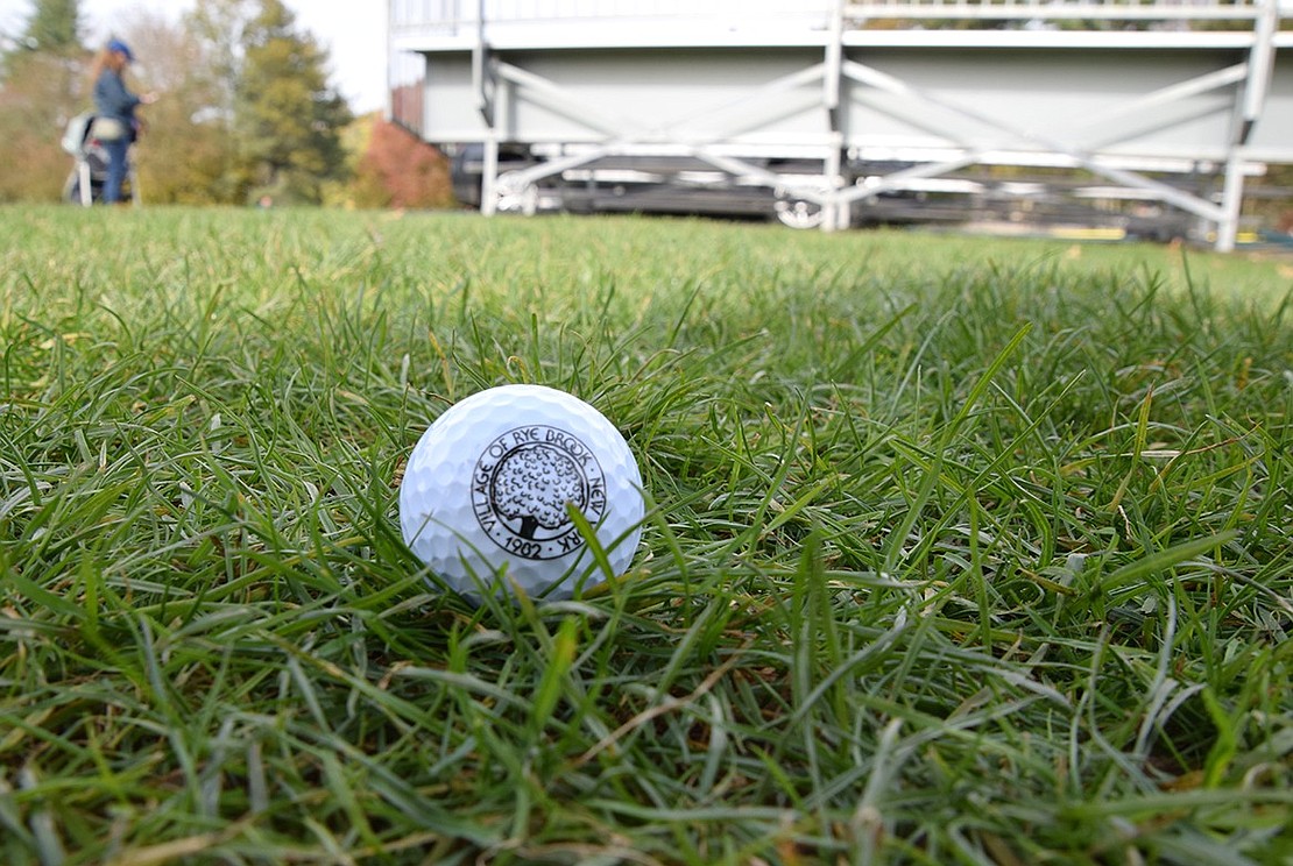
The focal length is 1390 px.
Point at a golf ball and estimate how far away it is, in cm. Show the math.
Position in the image: (521, 494)
Edges: (400, 496), (641, 491)
Apparent span = sqrt((641 - 400)**2 + (496 - 491)**2) = 241 px
Actual span ~ 4.3 cm
Distance from the camera = focal length * actual span / apparent span = 1390 * 4.3 / 241 = 24.8 cm
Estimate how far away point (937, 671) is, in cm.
24.3
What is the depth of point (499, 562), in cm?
24.6
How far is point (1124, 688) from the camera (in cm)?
24.4
